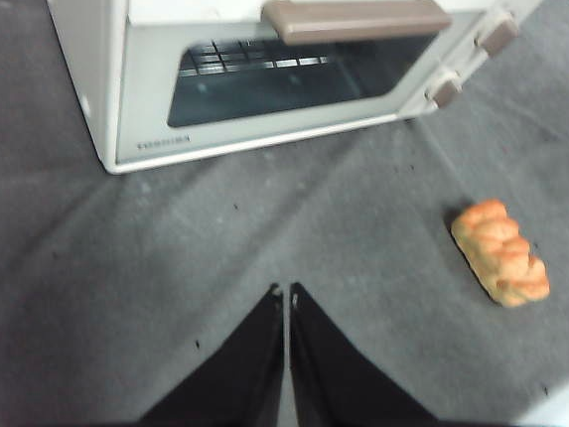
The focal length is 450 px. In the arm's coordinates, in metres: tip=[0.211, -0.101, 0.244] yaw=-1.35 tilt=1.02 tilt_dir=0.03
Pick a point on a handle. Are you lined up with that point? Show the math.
Handle: pixel (356, 20)
Where the gripper would land if it went straight down: (190, 416)
Error right in the picture ≈ 0.049 m
Error up in the picture ≈ 0.182 m
Picture right, in the arm's axes = (cos(yaw), sin(yaw)) = (cos(-1.35), sin(-1.35)) = (0.219, -0.976)
Picture up, in the arm's axes = (-sin(yaw), cos(yaw)) = (0.976, 0.219)
Move = error right · picture right + error up · picture up = 0.049 · (0.219, -0.976) + 0.182 · (0.976, 0.219) = (0.188, -0.008) m
New position = tip + move = (0.211, -0.101) + (0.188, -0.008) = (0.399, -0.109) m
Distance to move = √(0.188² + (-0.008)²) = 0.188 m
Lined up (within 0.02 m)? 0.188 ≥ 0.02, so no
